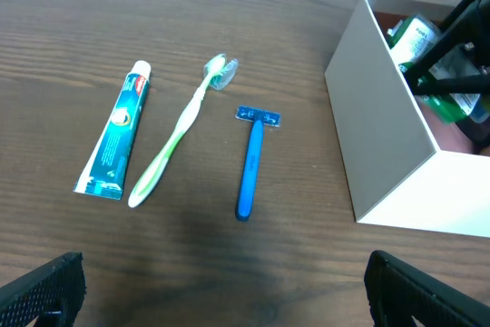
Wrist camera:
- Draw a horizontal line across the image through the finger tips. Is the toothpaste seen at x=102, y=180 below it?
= no
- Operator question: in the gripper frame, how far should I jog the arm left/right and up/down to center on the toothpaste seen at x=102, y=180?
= left: 8.7 cm, then down: 3.5 cm
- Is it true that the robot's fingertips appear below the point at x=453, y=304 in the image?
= no
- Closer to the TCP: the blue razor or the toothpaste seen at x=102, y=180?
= toothpaste
